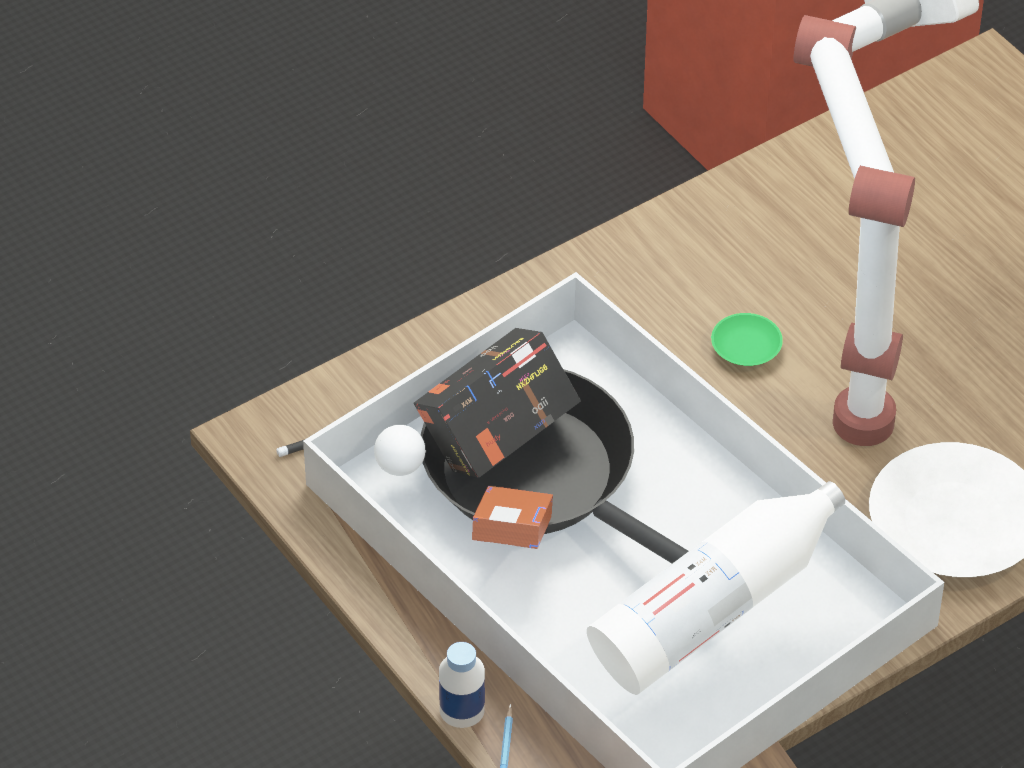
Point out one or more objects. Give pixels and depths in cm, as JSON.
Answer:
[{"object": "box", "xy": [512, 517], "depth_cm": 379.5}, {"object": "plate", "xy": [953, 508], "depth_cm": 392.2}]

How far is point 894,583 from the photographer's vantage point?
3.833 m

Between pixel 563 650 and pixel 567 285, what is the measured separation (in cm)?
48.3

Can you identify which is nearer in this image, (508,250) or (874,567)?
(874,567)

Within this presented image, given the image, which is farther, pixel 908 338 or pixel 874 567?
pixel 908 338

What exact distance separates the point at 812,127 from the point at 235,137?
1185mm

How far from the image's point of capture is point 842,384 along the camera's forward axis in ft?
13.290

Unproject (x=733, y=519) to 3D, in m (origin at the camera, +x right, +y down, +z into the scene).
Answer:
(0.235, 0.144, 3.731)

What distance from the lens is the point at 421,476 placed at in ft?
12.965

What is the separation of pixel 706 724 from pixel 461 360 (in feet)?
1.786

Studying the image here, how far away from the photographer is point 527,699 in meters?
3.748

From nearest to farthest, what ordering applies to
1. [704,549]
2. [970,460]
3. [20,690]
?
[704,549] → [970,460] → [20,690]

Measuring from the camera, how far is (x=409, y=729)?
450.1 centimetres

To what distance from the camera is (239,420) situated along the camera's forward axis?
4.011m

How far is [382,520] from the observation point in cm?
382.8

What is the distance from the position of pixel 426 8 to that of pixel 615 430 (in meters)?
1.603

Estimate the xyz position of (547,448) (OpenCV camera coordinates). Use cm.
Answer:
(4.0, 7.3, 397.5)

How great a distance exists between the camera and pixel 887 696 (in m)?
4.538
